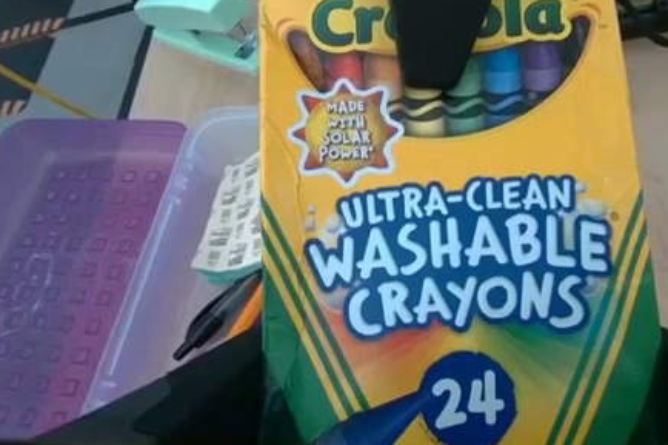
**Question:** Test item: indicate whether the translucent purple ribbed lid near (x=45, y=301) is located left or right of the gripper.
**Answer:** Looks like left.

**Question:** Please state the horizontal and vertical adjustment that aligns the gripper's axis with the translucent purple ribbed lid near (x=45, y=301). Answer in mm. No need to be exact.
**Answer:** It's 222 millimetres to the left and 71 millimetres down.

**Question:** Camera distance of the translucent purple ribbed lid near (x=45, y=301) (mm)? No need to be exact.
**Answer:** That's 287 millimetres.

